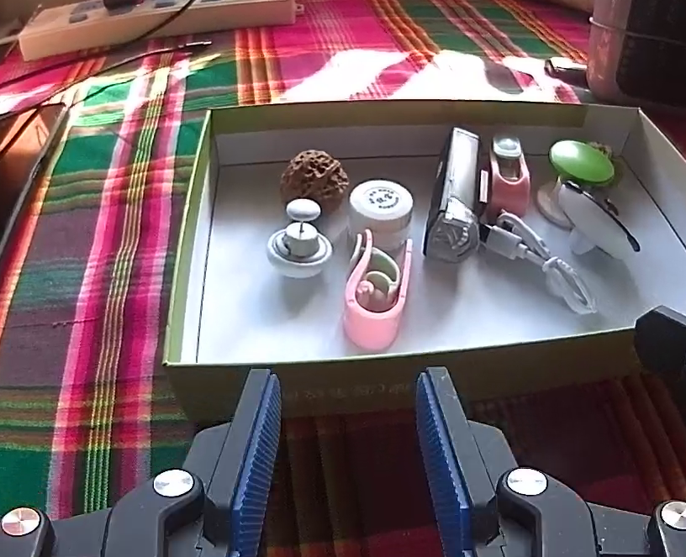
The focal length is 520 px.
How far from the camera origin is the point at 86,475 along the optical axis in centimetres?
15.3

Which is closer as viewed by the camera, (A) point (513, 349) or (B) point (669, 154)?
(A) point (513, 349)

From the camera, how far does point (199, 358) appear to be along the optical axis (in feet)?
0.599

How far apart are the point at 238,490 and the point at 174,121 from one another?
0.264 meters

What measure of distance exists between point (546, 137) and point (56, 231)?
26.4 centimetres

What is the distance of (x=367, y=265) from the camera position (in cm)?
19.7

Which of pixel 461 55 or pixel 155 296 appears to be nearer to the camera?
pixel 155 296

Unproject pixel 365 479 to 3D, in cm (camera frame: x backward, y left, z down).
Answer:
(-15.9, -0.7, 6.5)

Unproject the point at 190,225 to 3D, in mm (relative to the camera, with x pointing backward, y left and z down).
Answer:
(-188, 57, -20)

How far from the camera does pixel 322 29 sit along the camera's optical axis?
395mm

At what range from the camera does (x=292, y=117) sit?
0.797 ft

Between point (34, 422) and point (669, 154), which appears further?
point (669, 154)

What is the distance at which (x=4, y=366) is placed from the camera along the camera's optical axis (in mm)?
179

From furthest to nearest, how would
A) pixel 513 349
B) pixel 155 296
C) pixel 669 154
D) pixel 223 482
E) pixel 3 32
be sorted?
pixel 3 32 > pixel 669 154 > pixel 155 296 > pixel 513 349 > pixel 223 482

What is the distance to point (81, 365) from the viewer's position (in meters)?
0.182

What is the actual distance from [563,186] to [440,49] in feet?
0.713

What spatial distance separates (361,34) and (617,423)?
1.143 feet

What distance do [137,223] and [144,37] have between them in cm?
23.5

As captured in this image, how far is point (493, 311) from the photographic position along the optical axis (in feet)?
0.664

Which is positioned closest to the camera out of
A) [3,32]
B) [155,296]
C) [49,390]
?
[49,390]

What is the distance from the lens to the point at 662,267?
22.0 centimetres

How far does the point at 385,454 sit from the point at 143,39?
39.0 centimetres

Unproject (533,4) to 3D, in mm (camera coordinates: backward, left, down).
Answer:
(-474, -206, -293)
